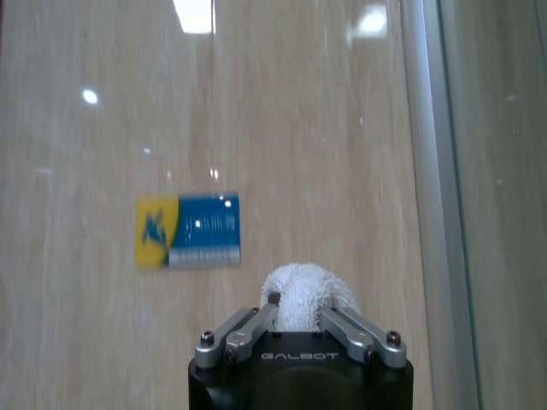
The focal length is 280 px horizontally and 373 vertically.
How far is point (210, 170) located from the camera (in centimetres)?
34.7

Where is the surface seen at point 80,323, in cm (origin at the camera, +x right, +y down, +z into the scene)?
(-22.0, 9.5, 31.3)

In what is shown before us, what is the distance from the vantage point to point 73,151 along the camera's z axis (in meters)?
0.337

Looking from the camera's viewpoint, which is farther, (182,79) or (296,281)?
(182,79)

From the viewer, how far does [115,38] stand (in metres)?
0.357

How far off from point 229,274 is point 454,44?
1.141 feet

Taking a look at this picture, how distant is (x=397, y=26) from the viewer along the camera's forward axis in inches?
15.47

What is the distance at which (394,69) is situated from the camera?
0.386 m

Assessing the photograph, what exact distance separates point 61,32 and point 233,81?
220mm

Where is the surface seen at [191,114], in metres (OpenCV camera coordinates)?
(-0.108, -0.091, 0.354)

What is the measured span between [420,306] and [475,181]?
0.429 ft

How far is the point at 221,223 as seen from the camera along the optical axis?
1.113 feet

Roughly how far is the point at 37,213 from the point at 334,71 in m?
0.388

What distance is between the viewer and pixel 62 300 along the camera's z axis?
0.315 m

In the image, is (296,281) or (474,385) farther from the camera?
(474,385)

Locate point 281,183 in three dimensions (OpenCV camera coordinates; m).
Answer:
(0.006, -0.026, 0.352)

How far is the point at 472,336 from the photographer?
0.313m

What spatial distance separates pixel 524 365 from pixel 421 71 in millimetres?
295

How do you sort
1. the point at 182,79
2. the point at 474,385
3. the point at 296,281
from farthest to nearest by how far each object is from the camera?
the point at 182,79, the point at 474,385, the point at 296,281

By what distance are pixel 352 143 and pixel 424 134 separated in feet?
0.295

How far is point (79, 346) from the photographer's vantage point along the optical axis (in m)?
0.310

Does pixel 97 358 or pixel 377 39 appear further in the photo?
pixel 377 39

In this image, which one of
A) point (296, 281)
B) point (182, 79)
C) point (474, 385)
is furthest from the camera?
point (182, 79)
